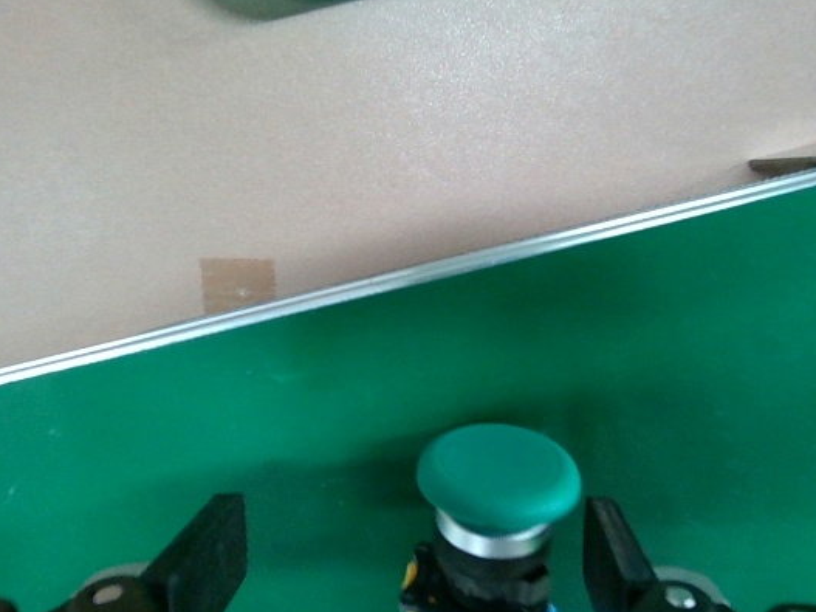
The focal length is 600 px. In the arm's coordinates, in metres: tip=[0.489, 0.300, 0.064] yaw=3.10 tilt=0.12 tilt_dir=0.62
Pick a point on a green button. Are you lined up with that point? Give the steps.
Green button: at (499, 479)
Going straight down, the gripper lands at: (421, 513)
Offset right in the image: about 0.021 m
Offset up in the image: about 0.020 m
Image right, in the arm's axes = (cos(yaw), sin(yaw)) = (cos(3.10), sin(3.10)) = (-0.999, 0.042)
Image up, in the arm's axes = (-sin(yaw), cos(yaw)) = (-0.042, -0.999)
Move = offset right * image right + offset up * image up = 0.021 * (-0.999, 0.042) + 0.020 * (-0.042, -0.999) = (-0.022, -0.019) m
New position = tip + move = (0.489, 0.300) + (-0.022, -0.019) = (0.467, 0.281) m
Distance to move = sqrt((-0.022)^2 + (-0.019)^2) = 0.029 m
Lined up (within 0.02 m)? 0.029 >= 0.02, so no
